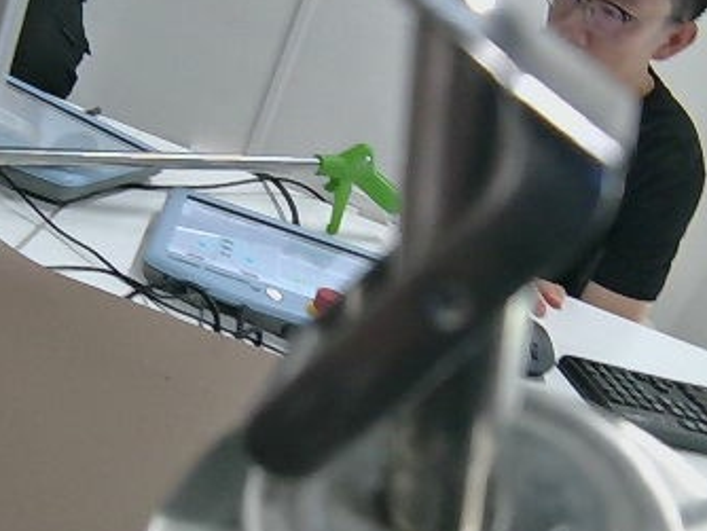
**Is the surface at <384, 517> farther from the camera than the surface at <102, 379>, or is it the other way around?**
the surface at <102, 379>

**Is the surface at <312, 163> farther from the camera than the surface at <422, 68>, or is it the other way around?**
the surface at <312, 163>

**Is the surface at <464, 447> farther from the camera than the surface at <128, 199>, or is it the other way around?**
the surface at <128, 199>

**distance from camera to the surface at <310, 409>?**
14.0 centimetres

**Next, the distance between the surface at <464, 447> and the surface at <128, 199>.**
95.3 centimetres

